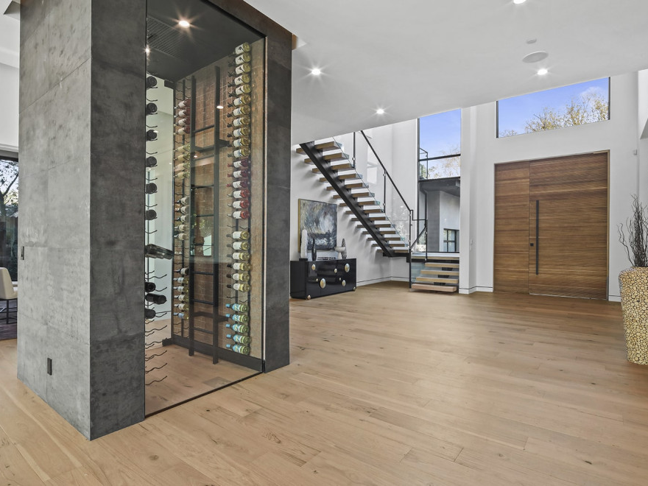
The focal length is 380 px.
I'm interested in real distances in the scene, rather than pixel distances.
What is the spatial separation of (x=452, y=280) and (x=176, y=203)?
22.2 feet

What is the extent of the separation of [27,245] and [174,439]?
1.82 meters

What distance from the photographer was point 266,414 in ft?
7.76

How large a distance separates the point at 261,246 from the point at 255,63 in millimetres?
1525

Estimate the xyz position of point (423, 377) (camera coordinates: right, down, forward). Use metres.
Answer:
(0.79, 1.07, 3.07)

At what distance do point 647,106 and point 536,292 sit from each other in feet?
12.2

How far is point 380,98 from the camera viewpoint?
16.2 feet

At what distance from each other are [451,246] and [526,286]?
4028mm

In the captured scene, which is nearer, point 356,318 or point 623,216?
point 356,318

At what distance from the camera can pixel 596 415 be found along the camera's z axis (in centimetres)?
244

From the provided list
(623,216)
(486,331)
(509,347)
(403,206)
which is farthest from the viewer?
(403,206)

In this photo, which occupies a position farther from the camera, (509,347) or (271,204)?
(509,347)

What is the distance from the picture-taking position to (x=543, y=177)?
7720mm

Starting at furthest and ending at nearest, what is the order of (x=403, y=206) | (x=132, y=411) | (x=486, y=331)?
(x=403, y=206) > (x=486, y=331) > (x=132, y=411)

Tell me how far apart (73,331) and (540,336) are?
182 inches

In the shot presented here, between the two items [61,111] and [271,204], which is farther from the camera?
[271,204]

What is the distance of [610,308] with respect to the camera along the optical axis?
6291 millimetres

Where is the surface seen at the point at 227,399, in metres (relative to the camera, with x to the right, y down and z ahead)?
(-0.66, 1.06, 2.57)

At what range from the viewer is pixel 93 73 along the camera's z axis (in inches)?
78.7

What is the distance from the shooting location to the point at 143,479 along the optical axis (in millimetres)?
1689

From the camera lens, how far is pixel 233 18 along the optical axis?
2925 millimetres

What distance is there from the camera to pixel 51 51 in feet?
7.84

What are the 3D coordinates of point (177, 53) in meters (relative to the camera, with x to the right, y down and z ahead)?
(-1.05, -1.35, 2.67)
